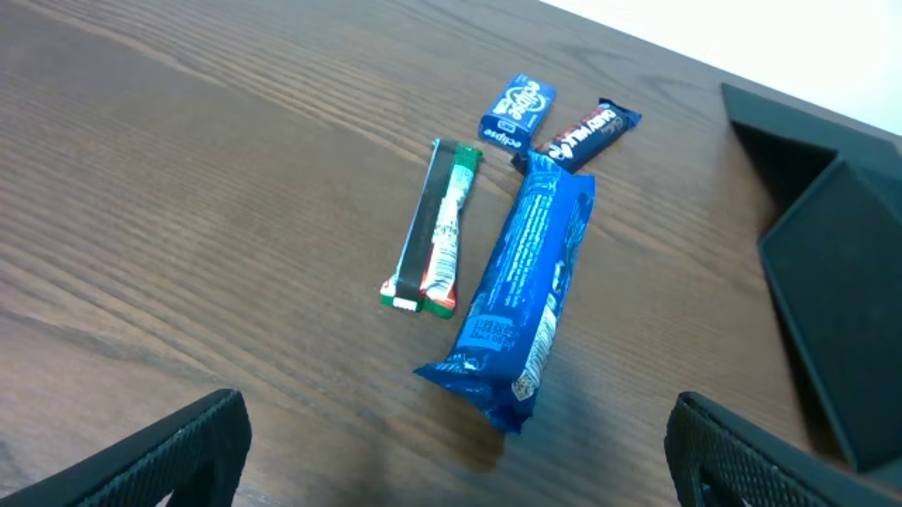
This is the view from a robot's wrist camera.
is the small blue packet at (512, 119) over 60 mm wide
(Y/N)
Answer: N
Report the depth value at the small blue packet at (512, 119). Report lengths in mm. A rough figure will do.
Answer: roughly 336 mm
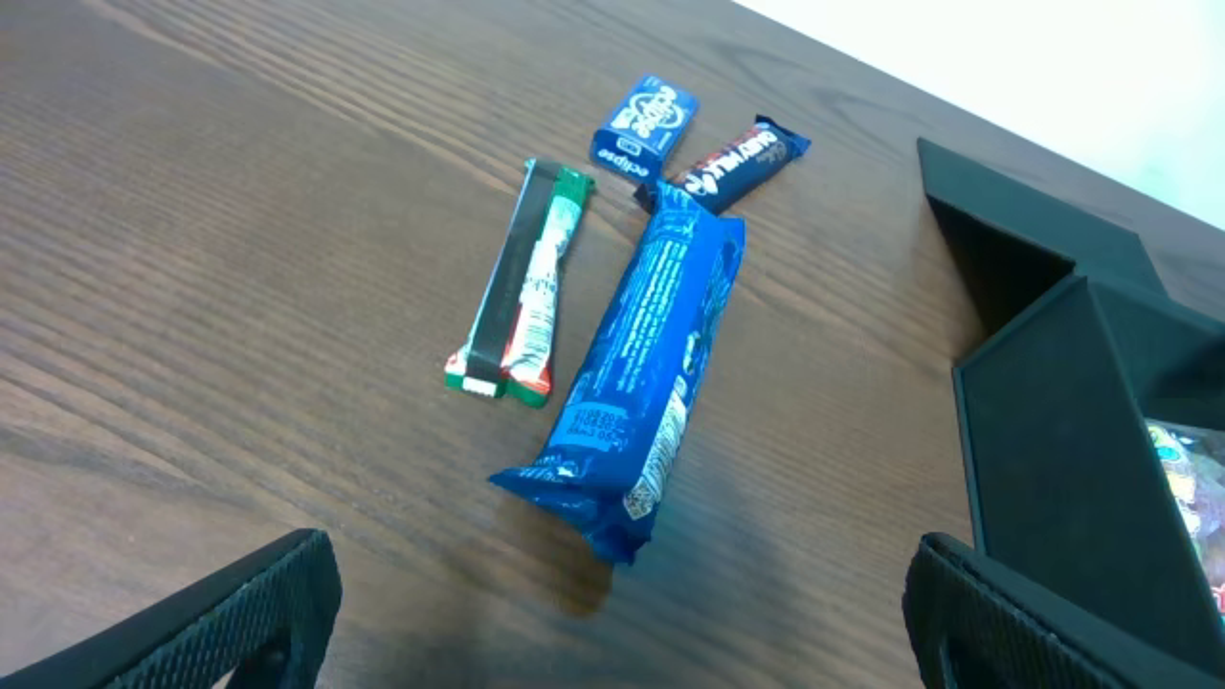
Report the depth value at the small blue packet at (640, 133). Report lengths in mm. A rough figure will do.
Answer: roughly 334 mm
